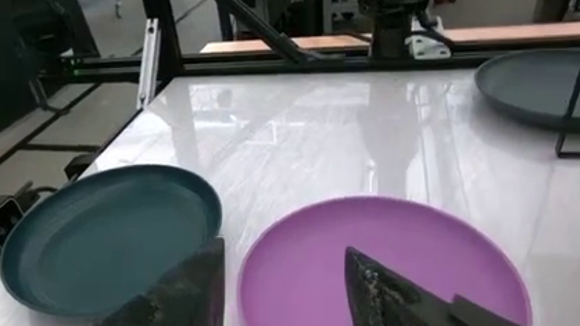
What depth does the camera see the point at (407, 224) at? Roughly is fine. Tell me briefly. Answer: Somewhere near 38 cm.
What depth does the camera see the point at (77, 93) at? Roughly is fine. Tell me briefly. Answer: Somewhere near 288 cm.
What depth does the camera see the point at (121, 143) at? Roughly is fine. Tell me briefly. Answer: Somewhere near 57 cm.
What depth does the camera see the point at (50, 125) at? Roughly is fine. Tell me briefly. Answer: Somewhere near 249 cm.
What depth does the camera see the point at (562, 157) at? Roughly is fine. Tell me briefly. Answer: Somewhere near 47 cm.
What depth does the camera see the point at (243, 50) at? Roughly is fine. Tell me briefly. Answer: Somewhere near 81 cm.
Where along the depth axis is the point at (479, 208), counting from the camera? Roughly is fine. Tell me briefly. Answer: Roughly 41 cm from the viewpoint.
